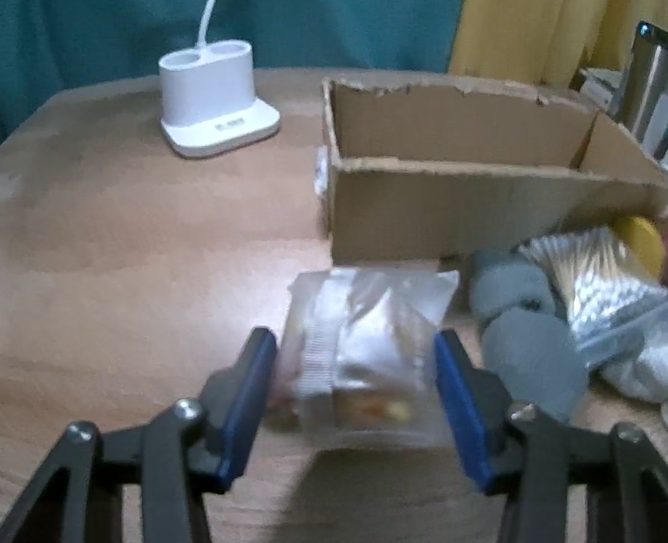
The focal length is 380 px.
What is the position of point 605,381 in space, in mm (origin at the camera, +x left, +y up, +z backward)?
(-152, -66, -167)

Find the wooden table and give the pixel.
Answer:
(76, 246)

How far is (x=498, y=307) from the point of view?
6.52 inches

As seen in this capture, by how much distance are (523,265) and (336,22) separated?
40.5cm

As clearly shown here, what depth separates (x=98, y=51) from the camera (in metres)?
0.392

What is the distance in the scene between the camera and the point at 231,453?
71 mm

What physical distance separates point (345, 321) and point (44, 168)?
1.185ft

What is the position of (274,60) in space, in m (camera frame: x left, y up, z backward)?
(0.084, 0.285, -0.453)

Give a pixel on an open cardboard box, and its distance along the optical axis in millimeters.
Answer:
(477,172), 172 millimeters

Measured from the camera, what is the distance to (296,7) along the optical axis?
0.392 meters

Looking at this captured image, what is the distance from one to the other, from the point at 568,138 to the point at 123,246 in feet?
1.244

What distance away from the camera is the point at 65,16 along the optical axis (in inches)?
13.04

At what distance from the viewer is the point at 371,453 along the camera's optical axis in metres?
0.150

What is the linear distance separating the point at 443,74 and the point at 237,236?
428mm

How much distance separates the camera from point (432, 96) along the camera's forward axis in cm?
25.9

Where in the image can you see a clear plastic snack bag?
(363,339)

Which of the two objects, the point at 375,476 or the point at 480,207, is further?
the point at 480,207

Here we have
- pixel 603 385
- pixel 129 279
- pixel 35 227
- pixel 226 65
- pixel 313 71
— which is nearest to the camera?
pixel 603 385

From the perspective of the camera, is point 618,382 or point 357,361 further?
point 618,382

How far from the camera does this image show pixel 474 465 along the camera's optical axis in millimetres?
71
